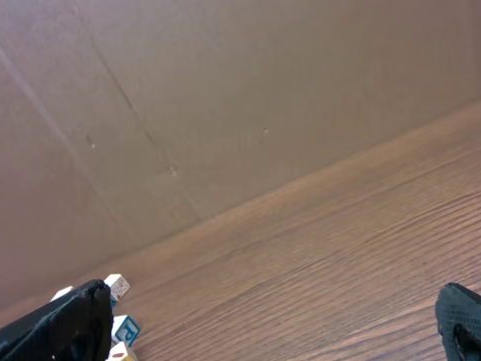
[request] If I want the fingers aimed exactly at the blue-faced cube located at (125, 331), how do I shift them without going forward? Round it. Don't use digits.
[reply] Twenty centimetres to the left; twenty-seven centimetres down.
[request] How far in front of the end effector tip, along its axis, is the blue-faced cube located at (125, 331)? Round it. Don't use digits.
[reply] Twenty-two centimetres.
